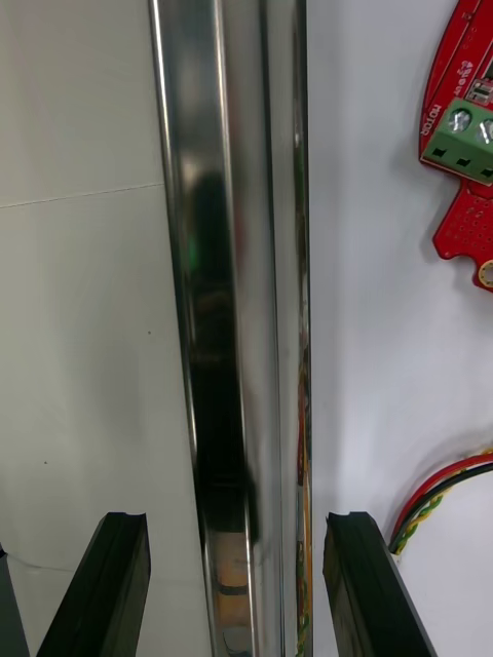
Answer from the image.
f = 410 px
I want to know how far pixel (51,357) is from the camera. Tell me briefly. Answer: From where the picture was taken, pixel (51,357) is about 11.8 centimeters away.
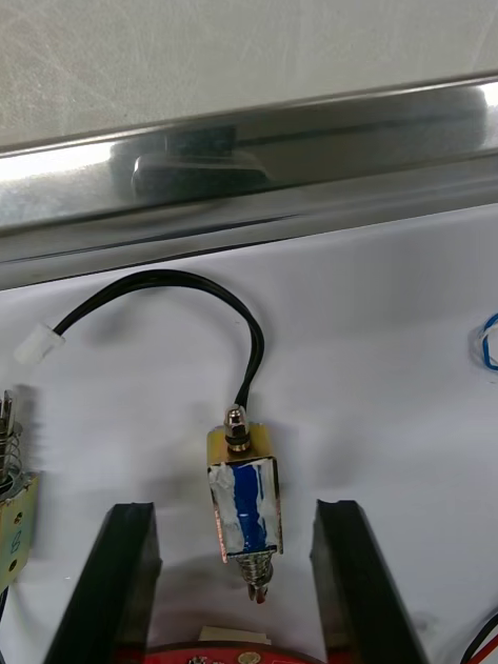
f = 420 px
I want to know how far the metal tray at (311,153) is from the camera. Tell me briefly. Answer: From where the picture was taken, the metal tray at (311,153) is about 6.3 centimeters away.
